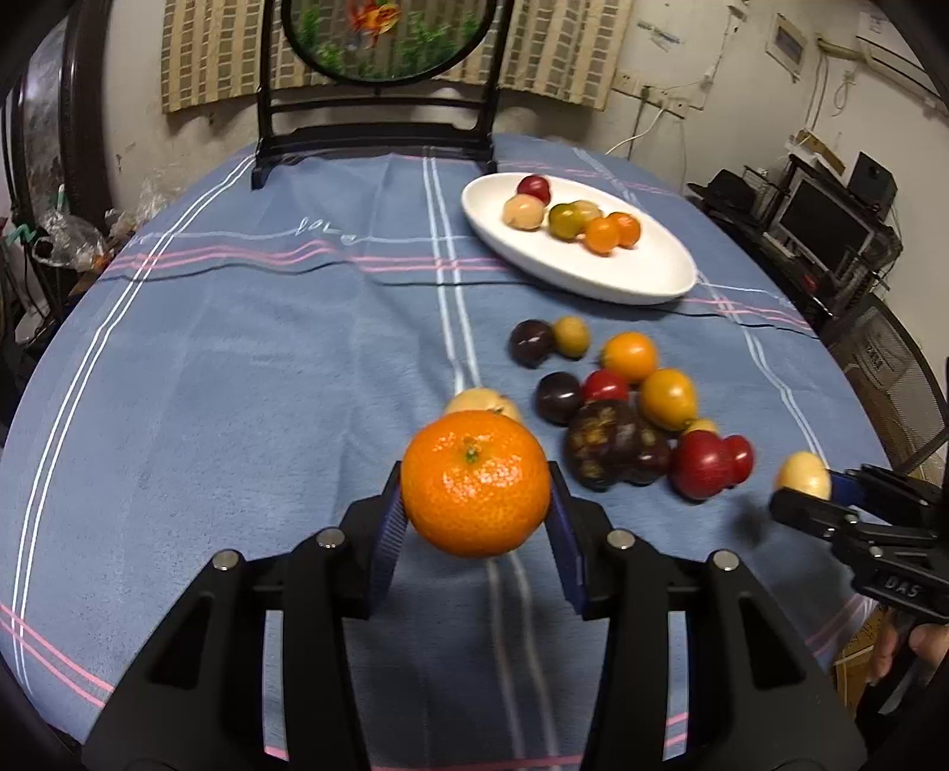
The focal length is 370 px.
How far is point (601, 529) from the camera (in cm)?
8.3
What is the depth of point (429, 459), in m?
0.101
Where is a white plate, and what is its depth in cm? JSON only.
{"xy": [653, 271], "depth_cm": 34.8}
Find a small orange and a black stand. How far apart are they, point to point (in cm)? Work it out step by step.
Small orange: at (475, 477), depth ≈ 9.5 cm
Black stand: at (311, 140), depth ≈ 42.2 cm
Offset across the image ≈ 45.1 cm
Depth offset = 42.2 - 9.5 = 32.7 cm
Straight-line distance = √(offset across the image² + depth offset²) = √(45.1² + 32.7²) = 55.7 cm
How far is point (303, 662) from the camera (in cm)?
4.0
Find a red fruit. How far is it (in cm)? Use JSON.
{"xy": [703, 467], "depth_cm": 16.3}
